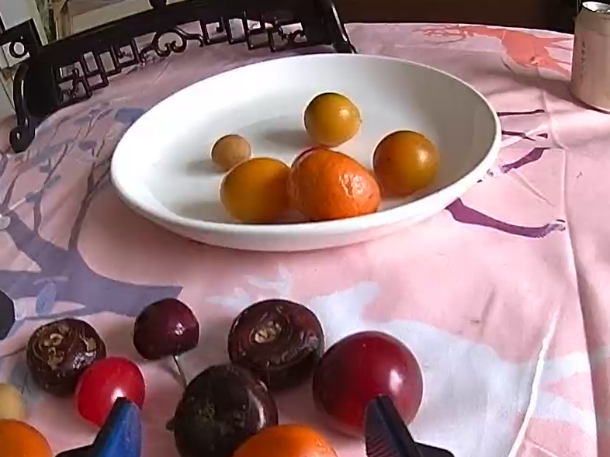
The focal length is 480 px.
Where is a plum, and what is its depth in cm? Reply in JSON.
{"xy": [368, 382], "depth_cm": 15.4}
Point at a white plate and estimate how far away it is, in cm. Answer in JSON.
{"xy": [449, 88], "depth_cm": 31.0}
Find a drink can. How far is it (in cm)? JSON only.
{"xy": [605, 57], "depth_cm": 28.0}
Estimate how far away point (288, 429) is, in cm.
14.6
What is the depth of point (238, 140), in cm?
30.0
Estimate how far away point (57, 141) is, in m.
0.456
